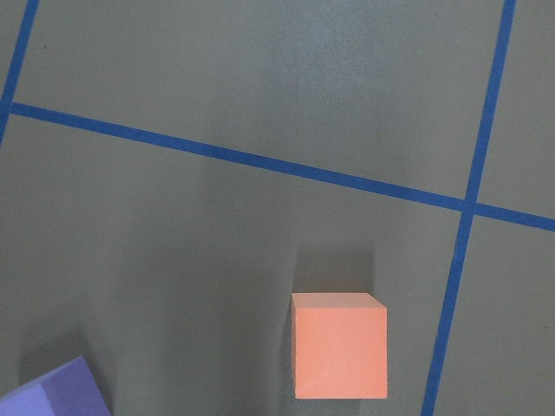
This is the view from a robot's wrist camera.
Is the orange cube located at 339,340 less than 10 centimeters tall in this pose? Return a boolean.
true
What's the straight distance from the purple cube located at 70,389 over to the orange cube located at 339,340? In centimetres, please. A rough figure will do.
20 centimeters
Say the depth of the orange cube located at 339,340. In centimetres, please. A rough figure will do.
27 centimeters
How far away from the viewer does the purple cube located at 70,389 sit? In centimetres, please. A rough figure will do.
30 centimeters
